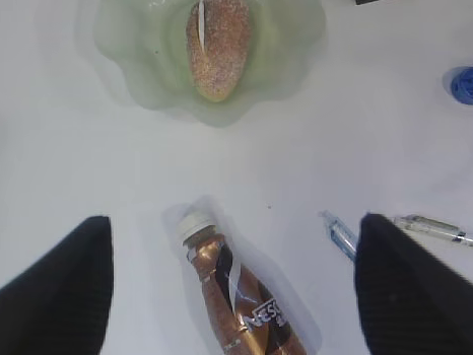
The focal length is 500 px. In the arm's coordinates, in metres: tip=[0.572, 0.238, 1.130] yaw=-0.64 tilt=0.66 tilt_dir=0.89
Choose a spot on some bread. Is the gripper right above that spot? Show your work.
Bread: pixel (218, 47)
Spot straight below the gripper: (216, 263)
Offset right in the picture ≈ 0.000 m
Offset up in the picture ≈ 0.189 m
Picture right, in the arm's axes = (cos(yaw), sin(yaw)) = (cos(-0.64), sin(-0.64)) = (0.802, -0.597)
Picture up, in the arm's axes = (-sin(yaw), cos(yaw)) = (0.597, 0.802)
Move = offset right * picture right + offset up * picture up = 0.000 * (0.802, -0.597) + 0.189 * (0.597, 0.802) = (0.113, 0.152) m
Goal = tip + move = (0.572, 0.238) + (0.113, 0.152) = (0.685, 0.390) m
Distance to move = sqrt(0.113^2 + 0.152^2) = 0.189 m
Lined up (within 0.02 m)? 0.189 >= 0.02, so no
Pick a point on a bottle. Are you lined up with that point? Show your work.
Bottle: pixel (259, 343)
Spot straight below the gripper: (216, 263)
Offset right in the picture ≈ 0.034 m
Offset up in the picture ≈ -0.059 m
Picture right, in the arm's axes = (cos(yaw), sin(yaw)) = (cos(-0.64), sin(-0.64)) = (0.802, -0.597)
Picture up, in the arm's axes = (-sin(yaw), cos(yaw)) = (0.597, 0.802)
Move = offset right * picture right + offset up * picture up = 0.034 * (0.802, -0.597) + (-0.059) * (0.597, 0.802) = (-0.008, -0.068) m
Goal = tip + move = (0.572, 0.238) + (-0.008, -0.068) = (0.564, 0.170) m
Distance to move = sqrt((-0.008)^2 + (-0.068)^2) = 0.068 m
Lined up (within 0.02 m)? 0.068 >= 0.02, so no
